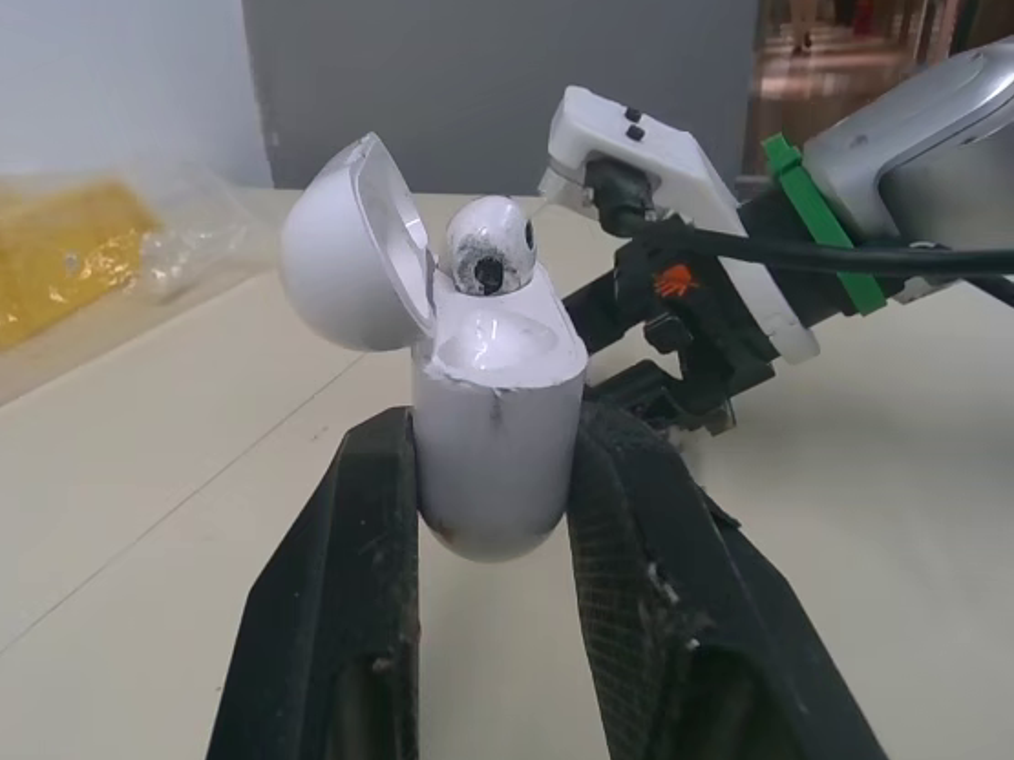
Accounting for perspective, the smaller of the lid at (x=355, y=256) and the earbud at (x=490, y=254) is the earbud.
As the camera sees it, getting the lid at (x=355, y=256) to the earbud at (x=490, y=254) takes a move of 1.5 cm to the right, 0.1 cm up and 0.6 cm forward.
